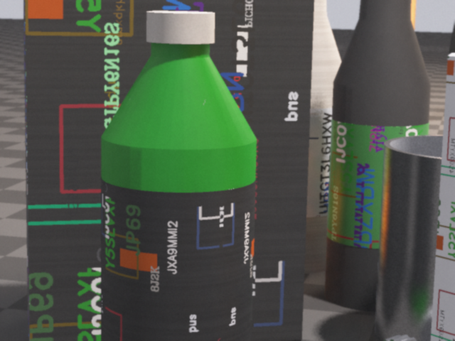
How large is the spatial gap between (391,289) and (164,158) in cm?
16.8

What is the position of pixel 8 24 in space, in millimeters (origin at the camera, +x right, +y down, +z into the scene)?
(-1016, -679, 4703)

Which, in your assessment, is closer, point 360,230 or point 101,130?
point 101,130

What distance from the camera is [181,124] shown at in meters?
0.425

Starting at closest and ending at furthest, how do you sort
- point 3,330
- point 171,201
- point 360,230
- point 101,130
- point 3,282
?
point 171,201 → point 101,130 → point 3,330 → point 360,230 → point 3,282

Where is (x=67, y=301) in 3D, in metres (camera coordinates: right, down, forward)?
(-0.084, 0.069, 0.535)

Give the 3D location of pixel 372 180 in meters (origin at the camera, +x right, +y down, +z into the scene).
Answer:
(0.087, 0.006, 0.608)

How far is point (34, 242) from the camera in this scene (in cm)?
52.6

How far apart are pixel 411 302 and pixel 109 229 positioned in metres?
0.168

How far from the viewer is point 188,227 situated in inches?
16.83

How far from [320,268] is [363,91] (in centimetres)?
15.6

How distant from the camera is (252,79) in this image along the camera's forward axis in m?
0.535

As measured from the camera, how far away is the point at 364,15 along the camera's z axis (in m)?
0.612

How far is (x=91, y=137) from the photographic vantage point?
1.713 feet

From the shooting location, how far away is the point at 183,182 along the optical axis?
424 millimetres

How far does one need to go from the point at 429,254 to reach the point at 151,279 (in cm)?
15.2

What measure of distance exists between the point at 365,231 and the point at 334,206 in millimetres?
26

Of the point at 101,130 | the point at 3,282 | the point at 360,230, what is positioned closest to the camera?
the point at 101,130

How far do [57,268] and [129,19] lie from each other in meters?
0.135

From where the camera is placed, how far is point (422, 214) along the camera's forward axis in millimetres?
505

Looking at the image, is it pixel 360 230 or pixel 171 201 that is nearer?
pixel 171 201

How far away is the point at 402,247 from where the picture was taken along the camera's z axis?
517mm
